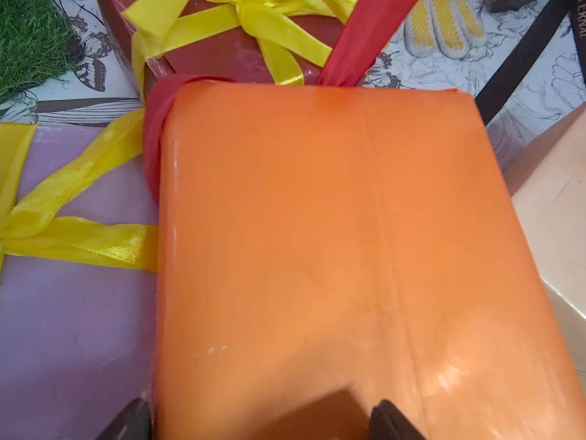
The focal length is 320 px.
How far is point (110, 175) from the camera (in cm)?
14.1
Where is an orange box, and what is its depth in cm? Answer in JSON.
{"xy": [349, 278], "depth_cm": 10.5}
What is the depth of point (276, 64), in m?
0.184
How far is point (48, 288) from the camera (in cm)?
12.6
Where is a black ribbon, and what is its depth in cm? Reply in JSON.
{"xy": [576, 2], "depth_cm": 38.7}
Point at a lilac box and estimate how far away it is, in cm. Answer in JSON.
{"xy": [67, 360], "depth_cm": 11.8}
